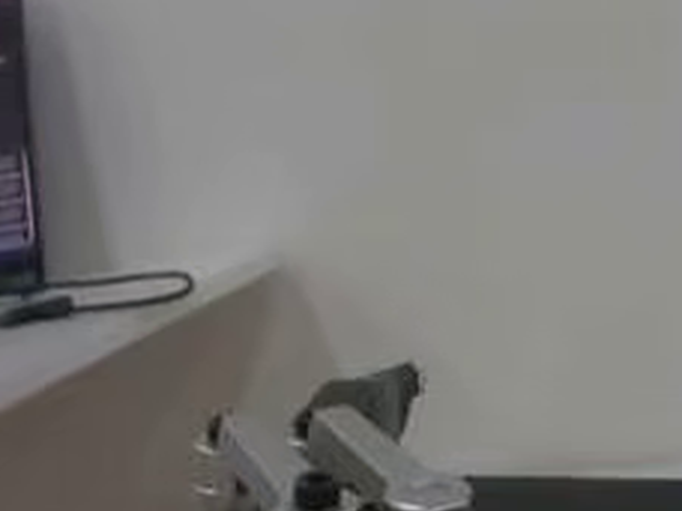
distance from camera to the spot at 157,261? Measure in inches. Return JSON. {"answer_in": 34.0}
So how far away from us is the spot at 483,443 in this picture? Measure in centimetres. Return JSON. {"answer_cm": 77.4}
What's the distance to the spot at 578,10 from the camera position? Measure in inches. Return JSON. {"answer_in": 27.1}
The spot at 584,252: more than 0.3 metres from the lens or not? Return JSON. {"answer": true}
